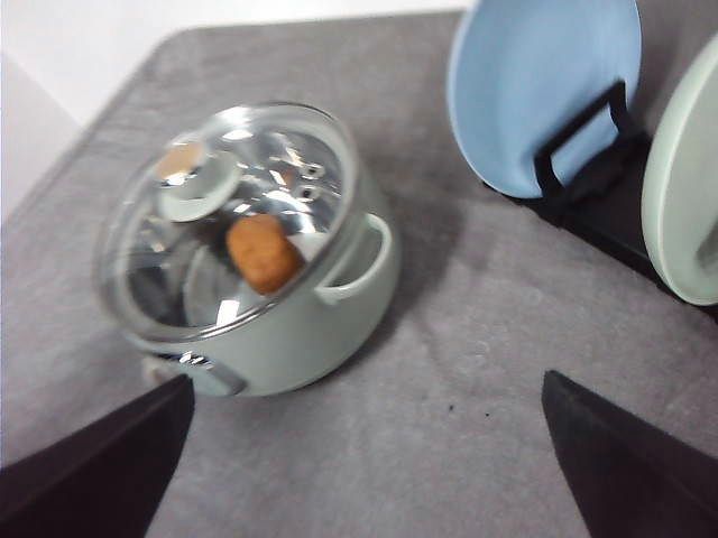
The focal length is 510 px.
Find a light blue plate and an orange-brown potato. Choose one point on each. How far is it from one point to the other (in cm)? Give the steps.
Light blue plate: pixel (532, 61), depth ≈ 43.6 cm
Orange-brown potato: pixel (267, 260), depth ≈ 42.7 cm
Gap across the image ≈ 28.3 cm
Depth gap = 43.6 − 42.7 = 0.9 cm
Total distance = √(gap across the image² + depth gap²) = √(28.3² + 0.9²) = 28.3 cm
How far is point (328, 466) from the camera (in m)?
0.411
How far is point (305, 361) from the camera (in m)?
0.399
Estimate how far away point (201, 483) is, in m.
0.443
